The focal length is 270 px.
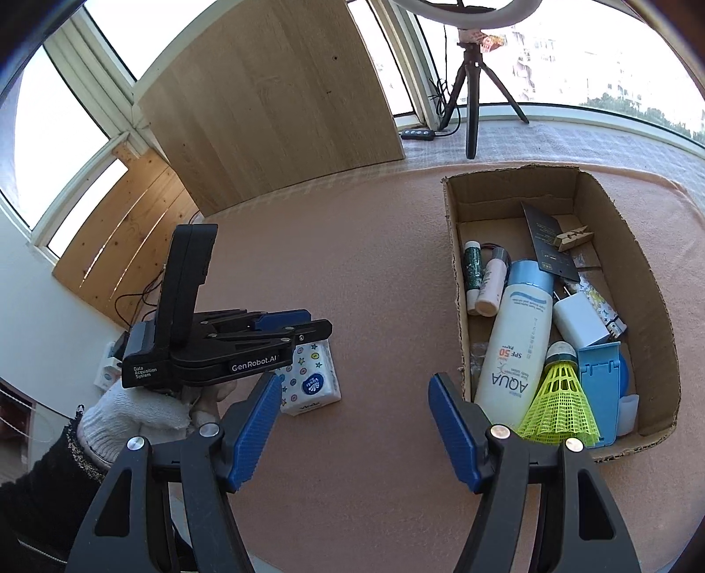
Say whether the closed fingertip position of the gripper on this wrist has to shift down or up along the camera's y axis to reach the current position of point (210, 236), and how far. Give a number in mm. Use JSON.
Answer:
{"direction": "up", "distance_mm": 80}

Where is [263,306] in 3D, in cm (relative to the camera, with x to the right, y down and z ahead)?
(-12.0, 0.1, 34.5)

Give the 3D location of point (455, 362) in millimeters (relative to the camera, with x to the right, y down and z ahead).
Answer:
(86, 48, 214)

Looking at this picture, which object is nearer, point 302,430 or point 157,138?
point 302,430

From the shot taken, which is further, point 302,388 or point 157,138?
point 157,138

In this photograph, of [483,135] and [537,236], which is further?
[483,135]

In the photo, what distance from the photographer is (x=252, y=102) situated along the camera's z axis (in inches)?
14.69

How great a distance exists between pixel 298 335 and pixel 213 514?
7.01 inches

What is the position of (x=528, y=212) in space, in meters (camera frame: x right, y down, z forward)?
(0.180, -0.096, 0.227)

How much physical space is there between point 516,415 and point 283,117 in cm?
53.4

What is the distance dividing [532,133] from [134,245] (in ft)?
3.024

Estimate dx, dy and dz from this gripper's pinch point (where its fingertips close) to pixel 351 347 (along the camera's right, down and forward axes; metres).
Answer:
(-0.003, 0.004, 0.133)

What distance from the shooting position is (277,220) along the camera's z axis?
451mm

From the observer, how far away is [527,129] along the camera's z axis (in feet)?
1.124

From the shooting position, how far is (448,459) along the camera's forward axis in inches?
6.90

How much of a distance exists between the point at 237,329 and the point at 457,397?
0.209 m

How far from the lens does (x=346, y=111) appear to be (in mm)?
364

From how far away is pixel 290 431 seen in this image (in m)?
0.239

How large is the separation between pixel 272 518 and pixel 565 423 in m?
0.256

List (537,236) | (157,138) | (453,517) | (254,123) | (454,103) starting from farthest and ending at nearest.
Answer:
(157,138), (254,123), (454,103), (537,236), (453,517)

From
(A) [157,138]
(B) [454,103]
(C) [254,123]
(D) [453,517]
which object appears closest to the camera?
(D) [453,517]

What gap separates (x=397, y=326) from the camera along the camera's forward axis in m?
0.255

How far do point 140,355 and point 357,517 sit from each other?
0.663 ft

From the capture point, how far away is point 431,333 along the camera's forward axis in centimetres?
23.7

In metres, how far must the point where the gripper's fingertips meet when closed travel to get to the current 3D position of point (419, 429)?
0.106

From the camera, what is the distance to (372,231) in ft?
1.105

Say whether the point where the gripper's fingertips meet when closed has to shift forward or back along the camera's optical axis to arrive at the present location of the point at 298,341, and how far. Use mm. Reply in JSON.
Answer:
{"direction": "forward", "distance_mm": 90}
